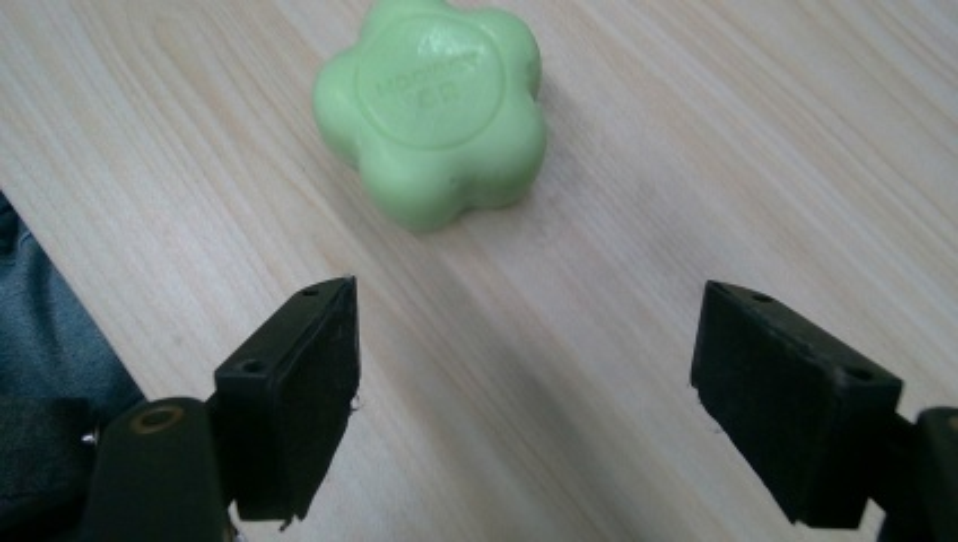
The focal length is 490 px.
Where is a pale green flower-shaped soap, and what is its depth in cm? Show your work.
Position in the image: (423, 95)
Edge pixels: (315, 115), (541, 115)
Size in the image = 541 - 315 = 226 px
True size ≈ 5.9 cm
Distance from the camera = focal length · true size / size in the image = 490 · 5.9 / 226 = 12.8 cm
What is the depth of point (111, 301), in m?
0.149
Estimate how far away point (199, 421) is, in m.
0.062
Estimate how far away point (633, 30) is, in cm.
16.7
